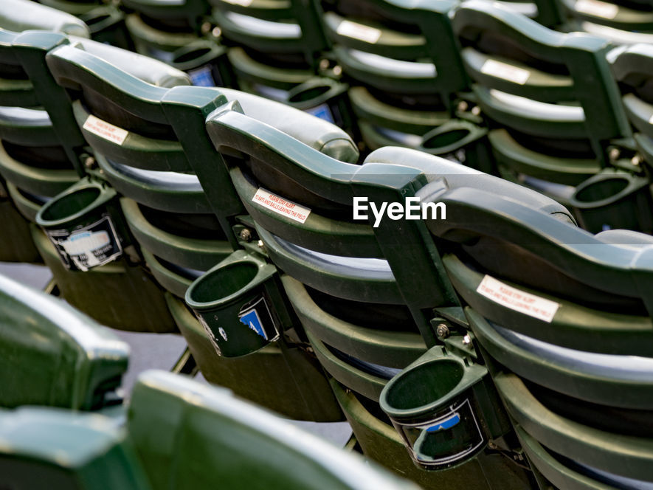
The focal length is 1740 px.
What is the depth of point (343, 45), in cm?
308.2
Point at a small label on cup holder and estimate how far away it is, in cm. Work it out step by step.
Location: (87, 244)
Edge pixels: (56, 248), (120, 240)
Span in the image = sqrt((120 - 56)^2 + (248 - 240)^2) = 64 px
Actual span: about 9.5 cm
Distance = focal length * actual span / span in the image = 1740 * 9.5 / 64 = 258.3 cm
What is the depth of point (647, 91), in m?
2.625
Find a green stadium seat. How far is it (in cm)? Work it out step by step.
Location: (550, 110)
Edge pixels: (469, 1), (640, 227)
Span in the image = sqrt((640 - 469)^2 + (227 - 1)^2) = 283 px
Actual span: about 45.9 cm
Distance = focal length * actual span / span in the image = 1740 * 45.9 / 283 = 282.2 cm
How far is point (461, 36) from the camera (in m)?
2.891
